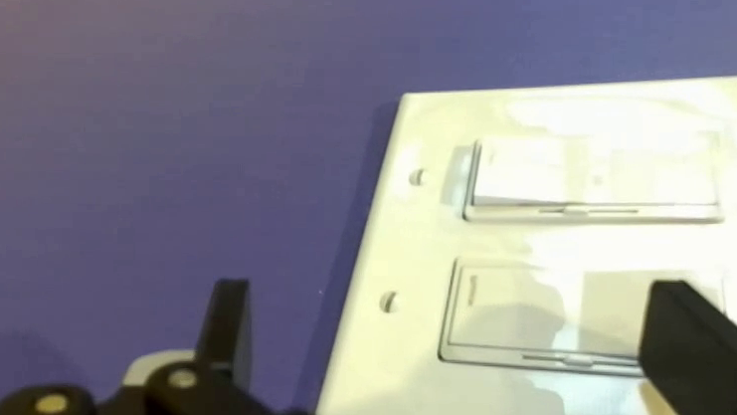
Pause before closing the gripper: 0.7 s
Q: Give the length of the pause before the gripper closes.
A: 0.7 s
Q: depth of the switch plate at pixel (597, 241)
A: 0.197 m
Q: How far is the spot at pixel (150, 150) from where the picture was taken?
A: 0.281 m
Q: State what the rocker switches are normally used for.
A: Turning lights or devices on and off.
Q: Please verify whether the lens is less than 0.2 m from the spot at pixel (62, 131).
A: no
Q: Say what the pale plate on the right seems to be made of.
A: It seems to be made of smooth, glossy plastic.
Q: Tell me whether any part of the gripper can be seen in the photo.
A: Yes, dark parts of the gripper show along the bottom and at the right edge.
